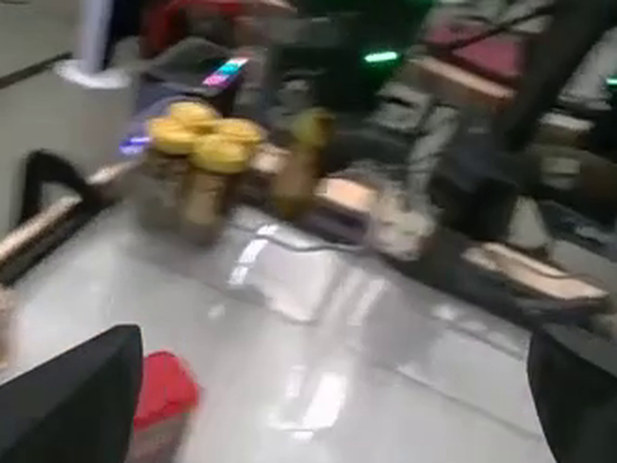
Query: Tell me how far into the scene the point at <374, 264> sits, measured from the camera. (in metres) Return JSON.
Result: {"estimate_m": 0.711}
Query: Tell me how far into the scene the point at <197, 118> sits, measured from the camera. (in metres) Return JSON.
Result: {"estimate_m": 0.625}
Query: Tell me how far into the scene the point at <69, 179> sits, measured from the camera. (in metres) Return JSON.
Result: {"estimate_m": 0.607}
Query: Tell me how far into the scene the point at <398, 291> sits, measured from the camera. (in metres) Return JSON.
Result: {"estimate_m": 0.686}
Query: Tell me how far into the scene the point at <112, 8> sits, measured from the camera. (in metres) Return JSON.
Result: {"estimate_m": 2.869}
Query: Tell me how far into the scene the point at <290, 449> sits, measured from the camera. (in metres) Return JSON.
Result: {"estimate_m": 0.465}
